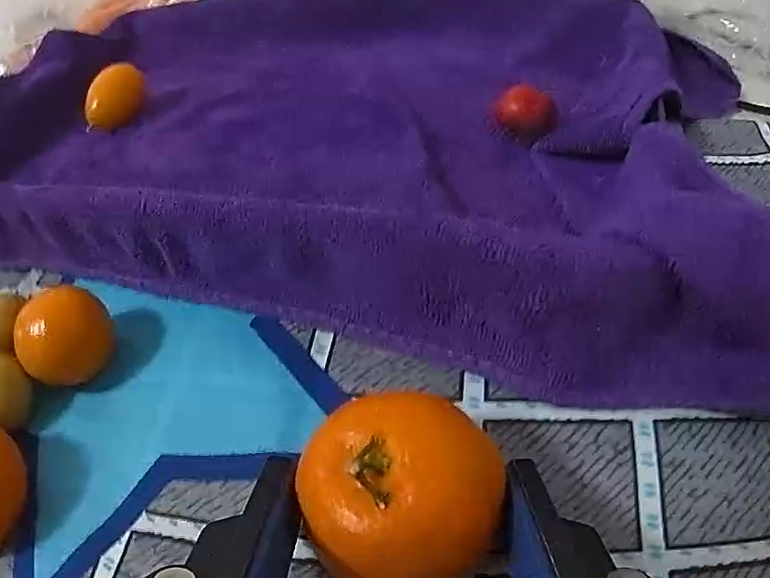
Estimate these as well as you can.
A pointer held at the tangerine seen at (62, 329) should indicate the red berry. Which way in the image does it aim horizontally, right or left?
Right.
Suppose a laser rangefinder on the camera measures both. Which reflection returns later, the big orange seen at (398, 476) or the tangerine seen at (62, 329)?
The tangerine.
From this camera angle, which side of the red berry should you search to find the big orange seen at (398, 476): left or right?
Left.
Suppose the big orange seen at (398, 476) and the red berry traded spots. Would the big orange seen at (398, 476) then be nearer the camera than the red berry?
No.
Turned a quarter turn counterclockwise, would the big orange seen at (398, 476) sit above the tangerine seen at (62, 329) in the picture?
Yes.
